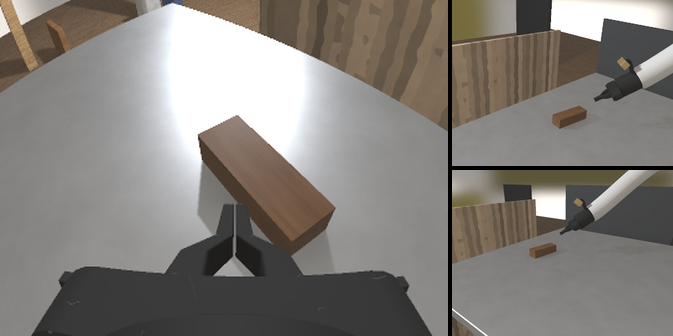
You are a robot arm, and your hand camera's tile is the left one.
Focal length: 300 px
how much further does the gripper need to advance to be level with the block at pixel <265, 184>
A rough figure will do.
roughly 8 cm
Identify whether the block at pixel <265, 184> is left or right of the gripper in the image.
right
